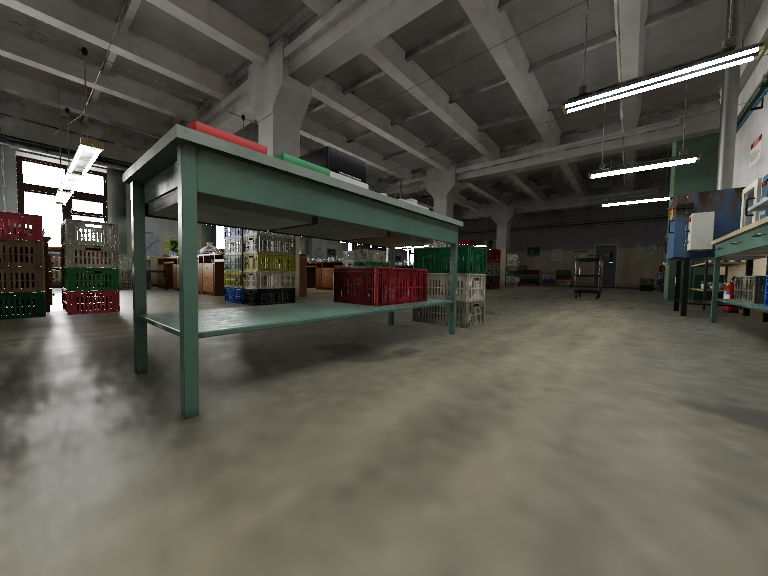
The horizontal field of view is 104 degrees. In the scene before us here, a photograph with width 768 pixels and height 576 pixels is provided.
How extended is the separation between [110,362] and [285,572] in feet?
5.10

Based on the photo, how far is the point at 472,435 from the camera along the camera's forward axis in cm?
84.2

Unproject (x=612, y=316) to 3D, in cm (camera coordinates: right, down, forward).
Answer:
(271.6, 33.9, 353.9)

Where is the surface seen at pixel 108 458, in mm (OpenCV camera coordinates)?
(-659, 408, 712)

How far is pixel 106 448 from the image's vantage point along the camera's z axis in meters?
0.75

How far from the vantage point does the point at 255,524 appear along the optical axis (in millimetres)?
533

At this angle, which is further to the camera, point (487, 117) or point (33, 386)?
point (487, 117)

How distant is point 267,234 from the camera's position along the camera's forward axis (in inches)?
155.66

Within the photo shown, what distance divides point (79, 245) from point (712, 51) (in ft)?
29.27

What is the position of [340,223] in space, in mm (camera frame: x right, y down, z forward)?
(-233, -345, 1592)

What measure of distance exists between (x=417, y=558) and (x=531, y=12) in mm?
5761

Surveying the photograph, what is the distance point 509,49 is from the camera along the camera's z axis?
434.6 centimetres

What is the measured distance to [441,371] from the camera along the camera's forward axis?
1.40 m

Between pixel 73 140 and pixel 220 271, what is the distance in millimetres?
5696

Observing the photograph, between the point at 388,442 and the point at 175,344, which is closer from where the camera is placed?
the point at 388,442

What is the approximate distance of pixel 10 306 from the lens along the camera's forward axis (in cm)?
264.0

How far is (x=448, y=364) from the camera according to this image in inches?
59.56

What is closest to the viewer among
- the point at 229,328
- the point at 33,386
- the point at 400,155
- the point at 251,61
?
the point at 229,328

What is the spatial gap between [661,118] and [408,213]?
7.86 m

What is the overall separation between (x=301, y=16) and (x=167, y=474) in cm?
530.6

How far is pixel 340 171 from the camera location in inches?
60.39

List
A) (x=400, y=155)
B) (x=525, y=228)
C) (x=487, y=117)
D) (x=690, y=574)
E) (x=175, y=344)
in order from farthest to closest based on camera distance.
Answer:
(x=525, y=228)
(x=400, y=155)
(x=487, y=117)
(x=175, y=344)
(x=690, y=574)

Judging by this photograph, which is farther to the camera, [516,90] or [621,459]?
[516,90]
